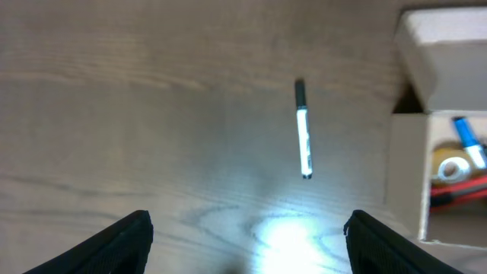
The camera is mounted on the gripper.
Sideways distance, fingertips to the white pen @ <301, 113>? Measure in cm.
8.3 cm right
Could you work out how far sideways the hand needs to shift to line up with the tape roll @ <452, 168>? Measure in cm.
27.5 cm right
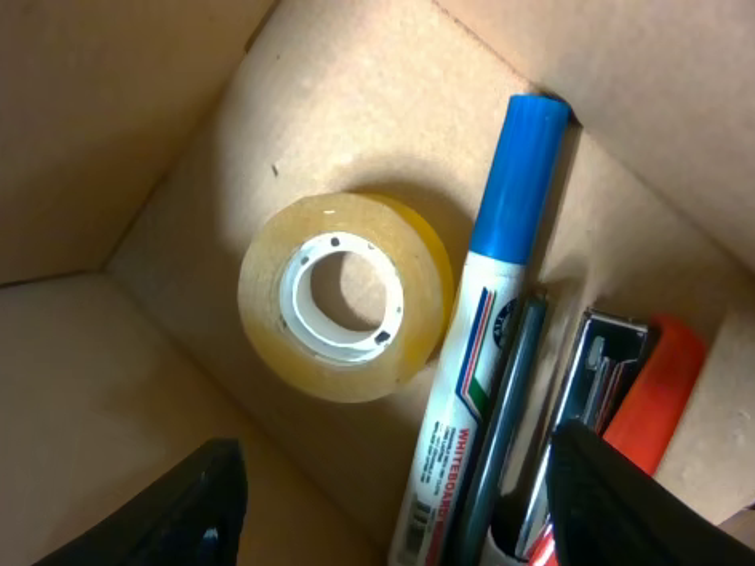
Sideways distance, fingertips to the tape roll @ <347, 365>? Measure in cm.
1.1 cm left
